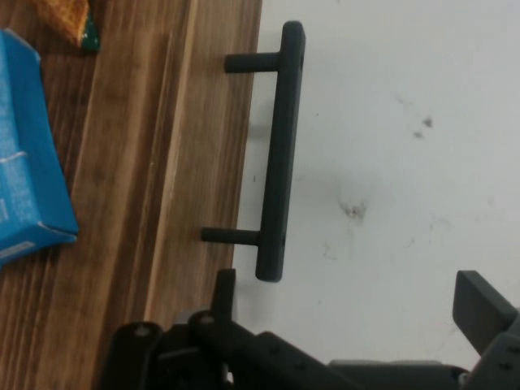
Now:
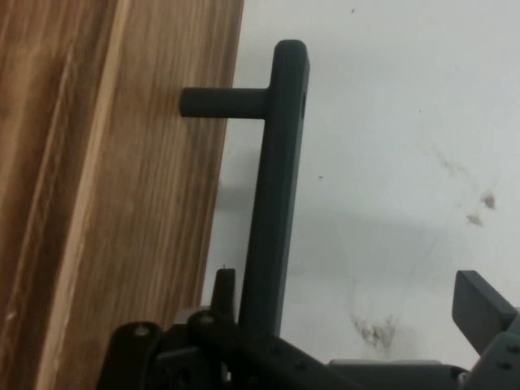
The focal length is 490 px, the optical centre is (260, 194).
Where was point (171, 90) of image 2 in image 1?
[220, 56]
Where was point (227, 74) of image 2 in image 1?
[252, 47]
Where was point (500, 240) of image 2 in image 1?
[434, 147]
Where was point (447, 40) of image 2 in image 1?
[402, 17]
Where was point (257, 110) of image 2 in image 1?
[272, 66]
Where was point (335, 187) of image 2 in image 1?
[327, 120]
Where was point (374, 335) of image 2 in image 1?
[353, 212]
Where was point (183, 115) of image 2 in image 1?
[226, 72]
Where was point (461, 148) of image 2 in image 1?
[410, 89]
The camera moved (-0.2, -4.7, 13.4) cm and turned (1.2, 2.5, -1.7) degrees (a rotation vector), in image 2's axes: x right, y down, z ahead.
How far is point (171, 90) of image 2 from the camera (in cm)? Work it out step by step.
Same point in image 1: (220, 56)
Lens distortion: small
With the camera's turn undone = (220, 56) rotated by (-1.2, -2.5, 1.7) degrees = (203, 65)
Disparity in x = 203 - 171 = 32 px
Pixels from centre = 203 - 260 = -57 px
Depth = (focal length * move right - pixels from centre * move ahead) / disparity = (490 * (-0.2) - (-57) * 13.4) / 32 = (-98 - (-763.8)) / 32 = 665.8 / 32 = 20.8 cm
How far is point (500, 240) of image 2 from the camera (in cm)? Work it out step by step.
Same point in image 1: (434, 147)
Lens distortion: small
With the camera's turn undone = (434, 147) rotated by (-1.2, -2.5, 1.7) degrees = (411, 163)
Disparity in x = 411 - 500 = -89 px
Pixels from centre = 411 - 260 = 151 px
Depth = (focal length * move right - pixels from centre * move ahead) / disparity = (490 * (-0.2) - 151 * 13.4) / (-89) = (-98 - 2023.4) / (-89) = -2121.4 / (-89) = 23.8 cm
